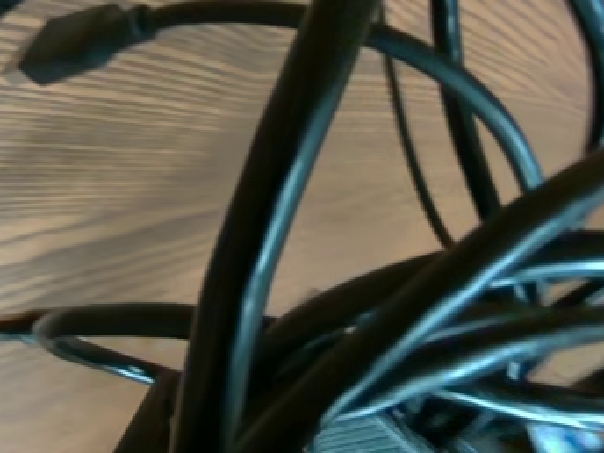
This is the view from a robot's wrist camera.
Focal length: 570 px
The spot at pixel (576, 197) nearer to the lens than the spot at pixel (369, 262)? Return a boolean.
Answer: true
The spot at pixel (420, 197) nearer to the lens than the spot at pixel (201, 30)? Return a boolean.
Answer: false
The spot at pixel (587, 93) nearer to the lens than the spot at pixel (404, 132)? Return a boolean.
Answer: false
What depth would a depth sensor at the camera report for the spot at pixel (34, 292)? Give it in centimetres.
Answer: roughly 23.3cm
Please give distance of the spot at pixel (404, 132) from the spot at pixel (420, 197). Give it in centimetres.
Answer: roughly 9.5cm
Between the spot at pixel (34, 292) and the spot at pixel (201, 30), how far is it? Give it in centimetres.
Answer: roughly 13.1cm
